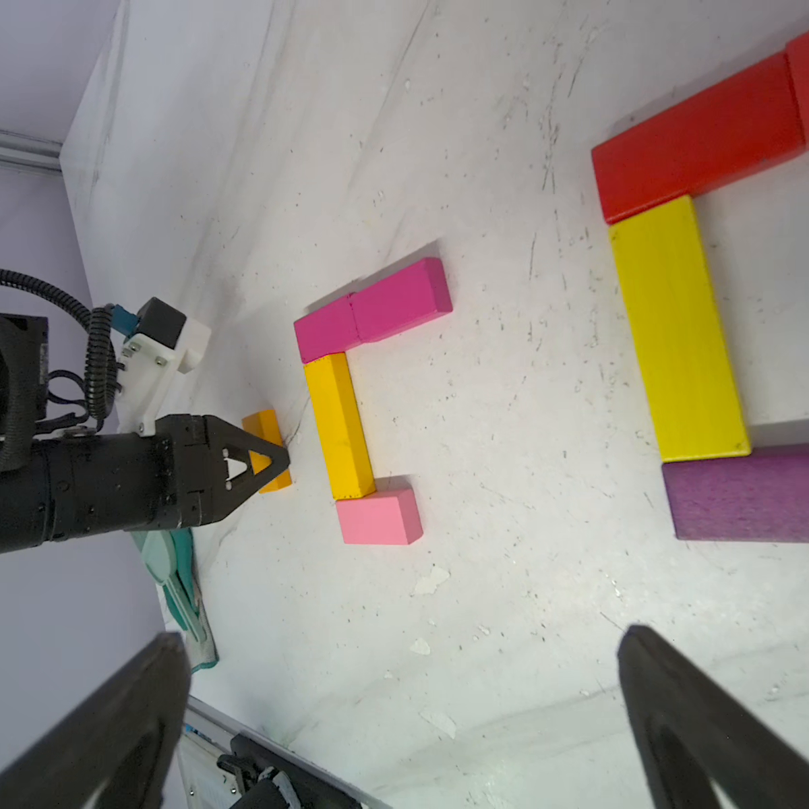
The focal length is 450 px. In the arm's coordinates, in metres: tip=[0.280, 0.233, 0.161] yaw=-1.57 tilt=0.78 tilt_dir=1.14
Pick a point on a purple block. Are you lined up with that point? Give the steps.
Purple block: at (805, 493)
Going straight down, the gripper lands at: (624, 474)
Error right in the picture ≈ 0.060 m
Error up in the picture ≈ 0.011 m, after correcting for the viewing angle (in raw pixels, the point is below the landing spot)
Picture right, in the arm's axes = (cos(yaw), sin(yaw)) = (cos(-1.57), sin(-1.57)) = (0.001, -1.000)
Picture up, in the arm's axes = (-sin(yaw), cos(yaw)) = (1.000, 0.001)
Move = error right · picture right + error up · picture up = 0.060 · (0.001, -1.000) + 0.011 · (1.000, 0.001) = (0.011, -0.060) m
New position = tip + move = (0.280, 0.233) + (0.011, -0.060) = (0.291, 0.173) m
Length of the move = √(0.011² + (-0.060)²) = 0.061 m
Lined up (within 0.02 m)? 0.061 ≥ 0.02, so no
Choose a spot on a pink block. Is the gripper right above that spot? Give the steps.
Pink block: at (377, 518)
Going straight down, the gripper lands at: (624, 474)
Error right in the picture ≈ -0.140 m
Error up in the picture ≈ -0.055 m
Picture right, in the arm's axes = (cos(yaw), sin(yaw)) = (cos(-1.57), sin(-1.57)) = (0.001, -1.000)
Picture up, in the arm's axes = (-sin(yaw), cos(yaw)) = (1.000, 0.001)
Move = error right · picture right + error up · picture up = -0.140 · (0.001, -1.000) + (-0.055) · (1.000, 0.001) = (-0.055, 0.140) m
New position = tip + move = (0.280, 0.233) + (-0.055, 0.140) = (0.225, 0.373) m
Length of the move = √((-0.055)² + 0.140²) = 0.150 m
Lined up (within 0.02 m)? 0.150 ≥ 0.02, so no
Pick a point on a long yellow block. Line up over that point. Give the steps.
Long yellow block: at (670, 296)
Going straight down, the gripper lands at: (624, 474)
Error right in the picture ≈ 0.014 m
Error up in the picture ≈ 0.073 m
Picture right, in the arm's axes = (cos(yaw), sin(yaw)) = (cos(-1.57), sin(-1.57)) = (0.001, -1.000)
Picture up, in the arm's axes = (-sin(yaw), cos(yaw)) = (1.000, 0.001)
Move = error right · picture right + error up · picture up = 0.014 · (0.001, -1.000) + 0.073 · (1.000, 0.001) = (0.073, -0.014) m
New position = tip + move = (0.280, 0.233) + (0.073, -0.014) = (0.353, 0.219) m
Length of the move = √(0.073² + (-0.014)²) = 0.074 m
Lined up to begin with (within 0.02 m)? 0.074 ≥ 0.02, so no
